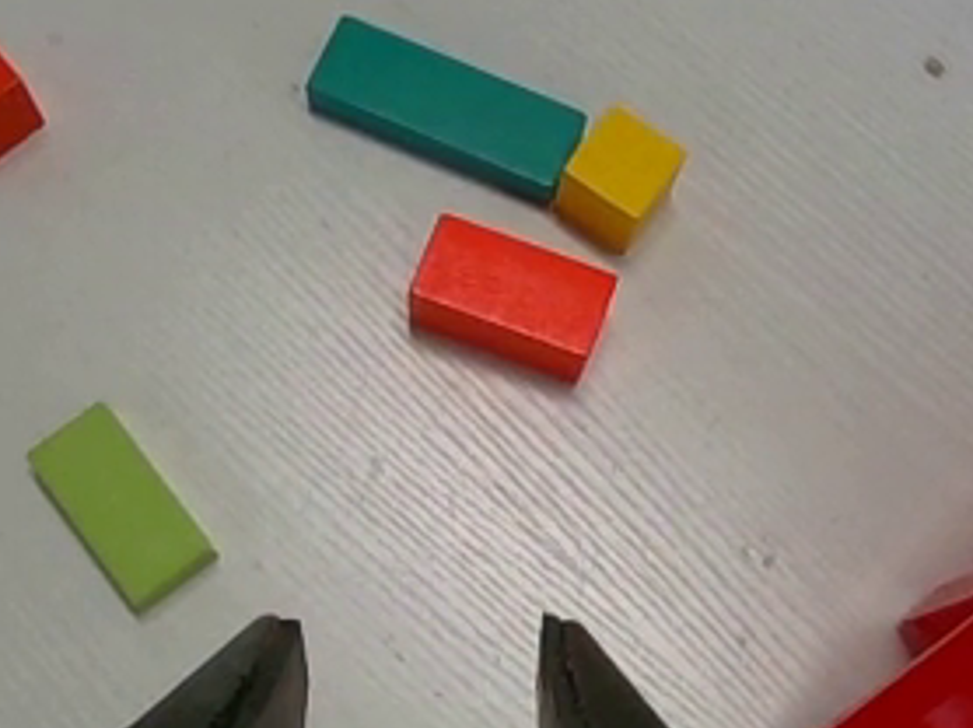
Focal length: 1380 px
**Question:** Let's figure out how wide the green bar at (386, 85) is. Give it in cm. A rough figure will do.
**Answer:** 3

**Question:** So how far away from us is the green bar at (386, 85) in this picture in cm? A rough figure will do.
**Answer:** 38

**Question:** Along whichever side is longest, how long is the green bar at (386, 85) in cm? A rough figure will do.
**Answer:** 7

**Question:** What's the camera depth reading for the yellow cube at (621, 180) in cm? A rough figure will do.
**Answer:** 36

